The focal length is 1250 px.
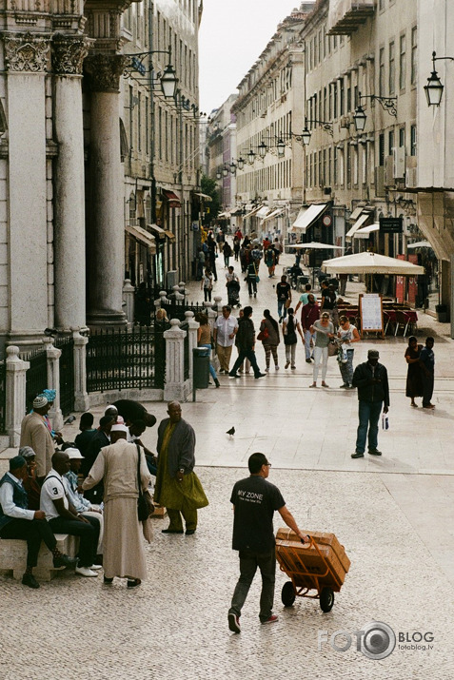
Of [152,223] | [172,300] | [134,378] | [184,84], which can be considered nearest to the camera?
[134,378]

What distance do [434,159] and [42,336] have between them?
19815 millimetres

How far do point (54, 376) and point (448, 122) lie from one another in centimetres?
1998

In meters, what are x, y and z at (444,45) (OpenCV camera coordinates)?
(6.37, -8.66, 36.81)

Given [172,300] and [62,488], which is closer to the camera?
[62,488]

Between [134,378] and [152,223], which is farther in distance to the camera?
[152,223]

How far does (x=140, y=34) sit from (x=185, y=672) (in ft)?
117

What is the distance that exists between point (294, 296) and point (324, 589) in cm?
3713

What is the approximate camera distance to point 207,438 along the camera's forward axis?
19.2 meters

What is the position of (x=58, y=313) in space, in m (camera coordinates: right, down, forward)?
(-2.99, -0.47, 22.27)

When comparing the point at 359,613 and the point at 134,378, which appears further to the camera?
the point at 134,378

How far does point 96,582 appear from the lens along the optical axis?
11.7 meters

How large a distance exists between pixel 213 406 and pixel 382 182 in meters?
28.3

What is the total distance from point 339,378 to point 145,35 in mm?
21238

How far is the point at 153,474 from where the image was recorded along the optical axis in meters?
15.1

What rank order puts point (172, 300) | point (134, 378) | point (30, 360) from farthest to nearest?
point (172, 300) > point (134, 378) > point (30, 360)

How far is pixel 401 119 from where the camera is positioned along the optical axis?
151 feet

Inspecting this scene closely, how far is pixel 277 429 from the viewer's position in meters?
20.2

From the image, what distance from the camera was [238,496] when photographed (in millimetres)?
10250

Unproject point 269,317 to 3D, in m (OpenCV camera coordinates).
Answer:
(0.92, -0.49, 26.83)

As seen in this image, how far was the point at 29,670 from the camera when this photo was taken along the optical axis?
925cm

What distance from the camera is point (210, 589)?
11.4m

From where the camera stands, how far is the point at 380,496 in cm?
1538
